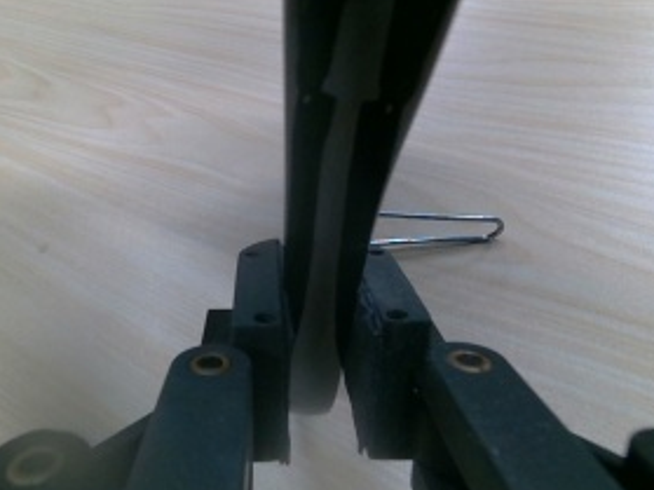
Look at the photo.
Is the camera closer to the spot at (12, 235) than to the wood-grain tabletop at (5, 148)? yes
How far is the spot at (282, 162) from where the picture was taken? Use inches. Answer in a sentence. Looking through the camera, the spot at (282, 162) is about 10.2 in away.
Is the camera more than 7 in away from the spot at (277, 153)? yes
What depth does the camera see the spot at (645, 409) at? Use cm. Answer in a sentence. From the lens, the spot at (645, 409) is about 17.0 cm away.
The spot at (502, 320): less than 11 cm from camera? no
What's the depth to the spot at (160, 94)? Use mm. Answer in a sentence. The spot at (160, 94) has a depth from the camera of 311 mm.
